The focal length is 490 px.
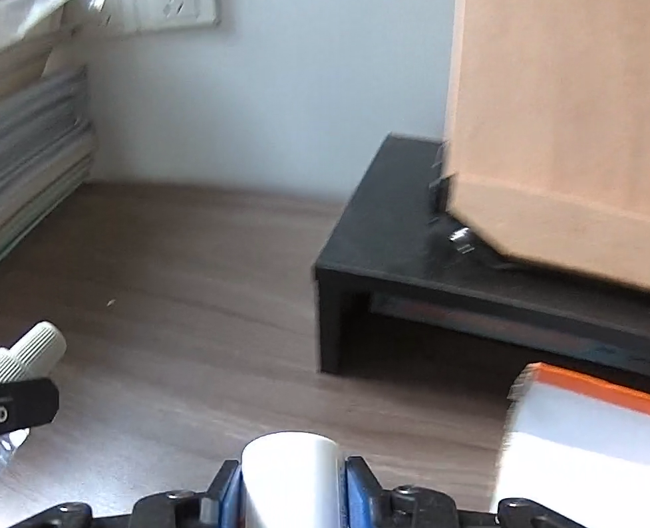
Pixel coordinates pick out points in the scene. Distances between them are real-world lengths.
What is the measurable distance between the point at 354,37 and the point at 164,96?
19.7 centimetres

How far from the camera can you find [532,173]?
24.0cm

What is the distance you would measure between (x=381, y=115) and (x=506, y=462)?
11.53 inches

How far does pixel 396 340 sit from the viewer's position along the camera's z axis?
30.3 centimetres

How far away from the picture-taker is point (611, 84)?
0.747 feet

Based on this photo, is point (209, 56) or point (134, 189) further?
point (134, 189)

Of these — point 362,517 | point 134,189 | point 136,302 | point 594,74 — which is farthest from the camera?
point 134,189

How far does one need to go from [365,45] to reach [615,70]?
20.8cm

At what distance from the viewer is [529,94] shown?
0.24 metres

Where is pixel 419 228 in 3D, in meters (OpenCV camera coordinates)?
(0.051, -0.020, 0.267)

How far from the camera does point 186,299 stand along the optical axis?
1.120 ft

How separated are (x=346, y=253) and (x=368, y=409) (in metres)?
0.09

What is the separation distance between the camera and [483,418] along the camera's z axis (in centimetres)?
25.2

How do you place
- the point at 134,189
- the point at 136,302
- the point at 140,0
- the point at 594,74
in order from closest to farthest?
the point at 594,74 → the point at 136,302 → the point at 140,0 → the point at 134,189

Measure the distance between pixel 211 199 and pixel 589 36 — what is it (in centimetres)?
35.6

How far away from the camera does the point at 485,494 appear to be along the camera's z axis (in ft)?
0.70

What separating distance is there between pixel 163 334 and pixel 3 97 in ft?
0.97

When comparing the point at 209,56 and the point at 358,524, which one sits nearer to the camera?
the point at 358,524

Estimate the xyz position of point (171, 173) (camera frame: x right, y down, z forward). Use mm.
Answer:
(-159, -99, 504)

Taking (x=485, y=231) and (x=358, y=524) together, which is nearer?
(x=358, y=524)

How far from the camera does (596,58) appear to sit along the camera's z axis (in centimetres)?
22.9

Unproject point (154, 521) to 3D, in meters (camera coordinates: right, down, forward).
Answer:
(-0.030, 0.044, 0.074)

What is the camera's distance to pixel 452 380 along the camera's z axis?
275 mm
